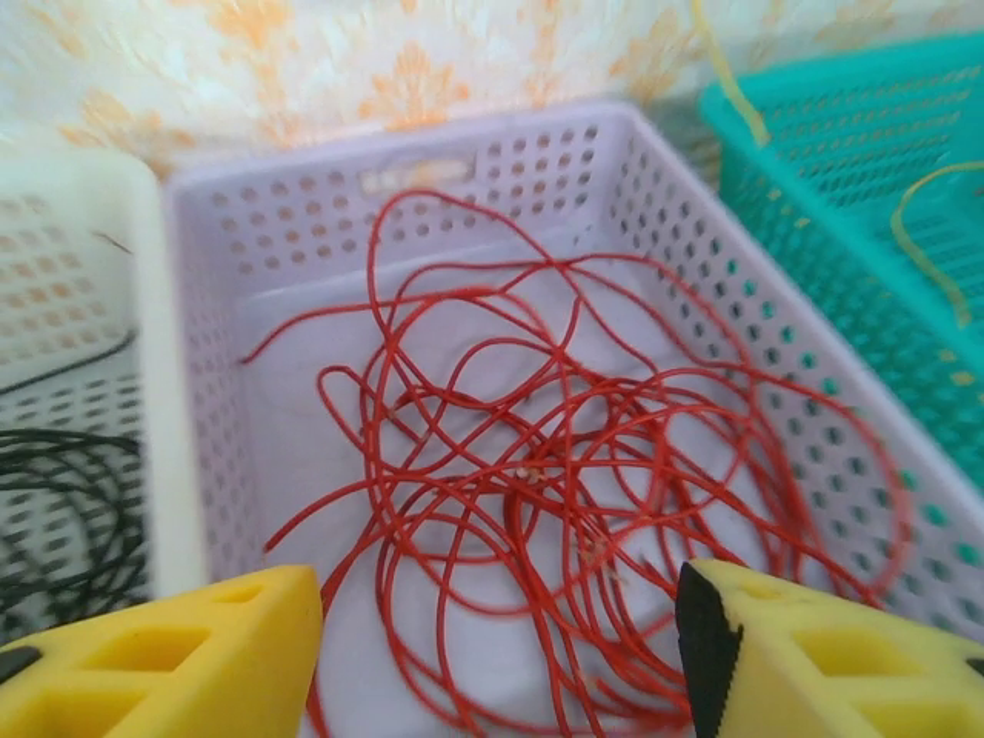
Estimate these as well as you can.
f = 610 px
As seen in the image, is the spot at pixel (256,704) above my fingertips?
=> no
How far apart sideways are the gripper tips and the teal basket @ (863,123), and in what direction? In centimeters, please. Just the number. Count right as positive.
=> +22.4
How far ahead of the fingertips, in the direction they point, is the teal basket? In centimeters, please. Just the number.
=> 32.8
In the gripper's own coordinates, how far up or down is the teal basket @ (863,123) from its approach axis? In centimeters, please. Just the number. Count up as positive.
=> +4.8
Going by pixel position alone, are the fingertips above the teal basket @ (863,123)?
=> no
